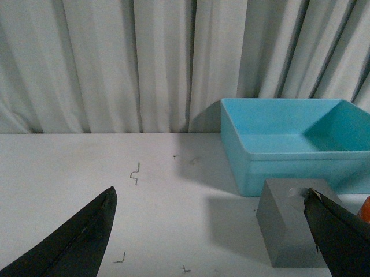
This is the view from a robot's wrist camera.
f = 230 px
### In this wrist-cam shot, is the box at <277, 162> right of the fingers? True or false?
True

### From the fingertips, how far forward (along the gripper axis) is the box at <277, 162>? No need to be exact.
9 inches

